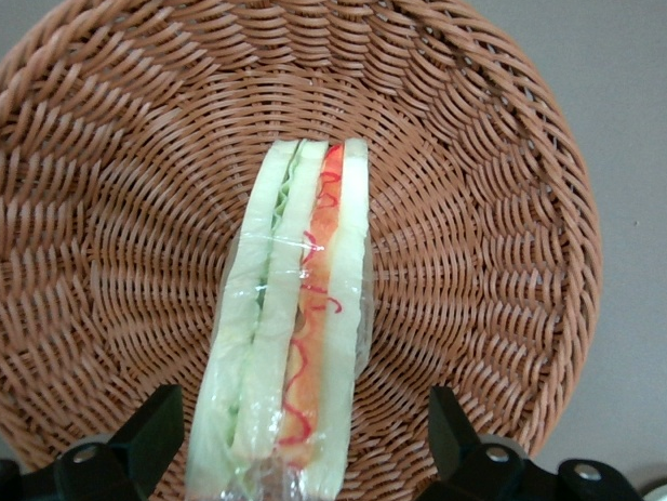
- What's the depth of the basket seen at (122,209) in this frame? Not visible? Then just say absent.
- 22.4 centimetres
- What's the camera's distance to the spot at pixel (387,214)?
- 21.9 centimetres
